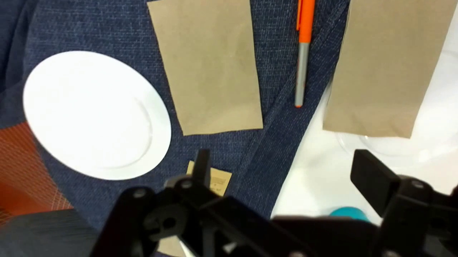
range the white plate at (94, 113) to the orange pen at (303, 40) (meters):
0.27
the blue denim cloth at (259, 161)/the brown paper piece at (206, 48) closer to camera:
brown paper piece
